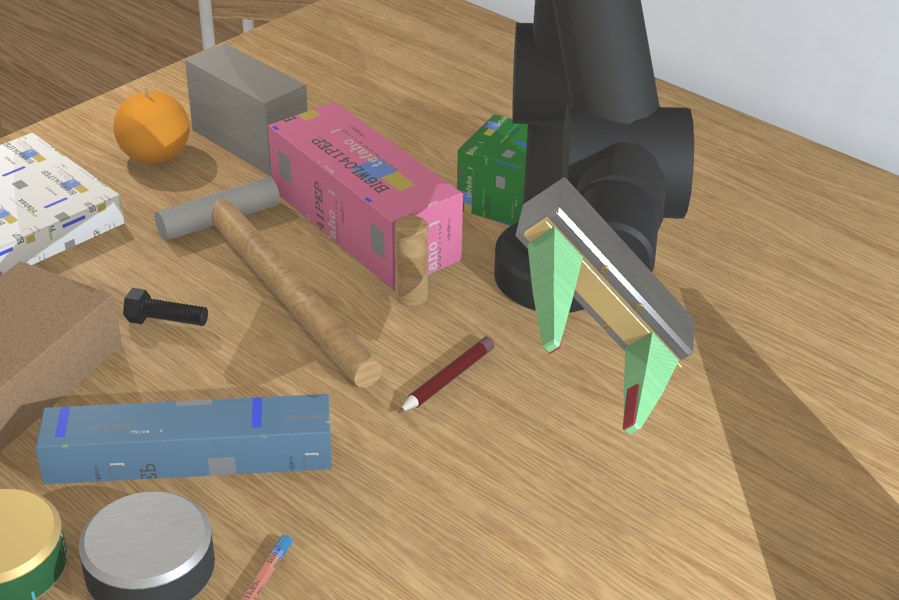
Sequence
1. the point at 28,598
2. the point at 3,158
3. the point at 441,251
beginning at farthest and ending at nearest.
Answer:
1. the point at 3,158
2. the point at 441,251
3. the point at 28,598

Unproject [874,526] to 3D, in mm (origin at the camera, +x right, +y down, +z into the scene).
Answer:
(295, 157, 970)

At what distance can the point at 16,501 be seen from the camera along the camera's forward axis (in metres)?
0.928

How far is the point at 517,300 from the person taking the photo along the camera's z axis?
3.801 ft

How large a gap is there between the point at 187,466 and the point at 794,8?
0.734 m

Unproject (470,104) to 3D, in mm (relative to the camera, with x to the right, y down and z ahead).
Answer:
(22, -201, 1433)

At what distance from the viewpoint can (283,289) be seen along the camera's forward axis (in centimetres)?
114.3

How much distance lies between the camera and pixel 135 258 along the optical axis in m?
1.210

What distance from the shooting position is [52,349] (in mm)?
1034

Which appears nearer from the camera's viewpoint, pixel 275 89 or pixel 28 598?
pixel 28 598

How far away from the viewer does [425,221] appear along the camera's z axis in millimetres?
1130

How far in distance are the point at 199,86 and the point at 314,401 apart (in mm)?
454

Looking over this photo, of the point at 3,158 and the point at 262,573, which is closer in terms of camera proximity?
the point at 262,573

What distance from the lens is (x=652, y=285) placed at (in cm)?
86.8

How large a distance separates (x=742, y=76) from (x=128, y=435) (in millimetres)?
748

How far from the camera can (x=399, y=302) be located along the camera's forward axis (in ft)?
3.814

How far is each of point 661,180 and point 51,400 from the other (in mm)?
483
